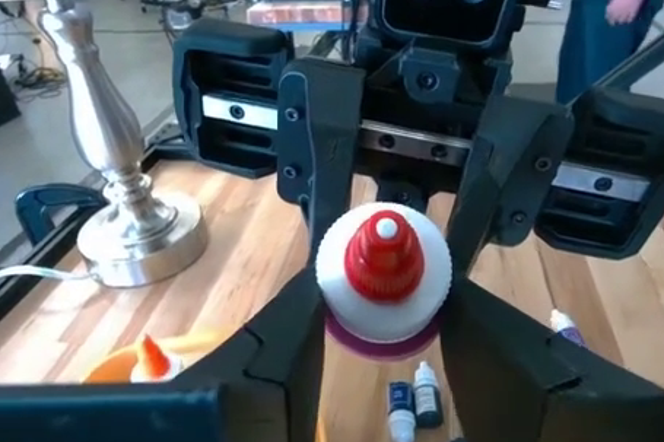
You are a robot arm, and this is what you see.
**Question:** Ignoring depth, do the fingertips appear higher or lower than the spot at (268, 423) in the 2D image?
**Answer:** higher

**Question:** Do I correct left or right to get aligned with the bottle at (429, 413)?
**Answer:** right

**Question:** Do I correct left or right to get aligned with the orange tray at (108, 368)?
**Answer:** left

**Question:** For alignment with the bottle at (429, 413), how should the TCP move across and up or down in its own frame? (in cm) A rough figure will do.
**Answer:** 4 to the right and 18 down

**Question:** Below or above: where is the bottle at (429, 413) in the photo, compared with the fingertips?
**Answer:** below

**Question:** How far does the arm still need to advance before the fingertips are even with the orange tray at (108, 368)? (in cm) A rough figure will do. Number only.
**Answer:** 14

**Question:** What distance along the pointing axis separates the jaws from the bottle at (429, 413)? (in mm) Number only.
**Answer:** 157

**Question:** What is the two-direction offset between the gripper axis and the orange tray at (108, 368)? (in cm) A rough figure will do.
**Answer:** 16 to the left and 13 down

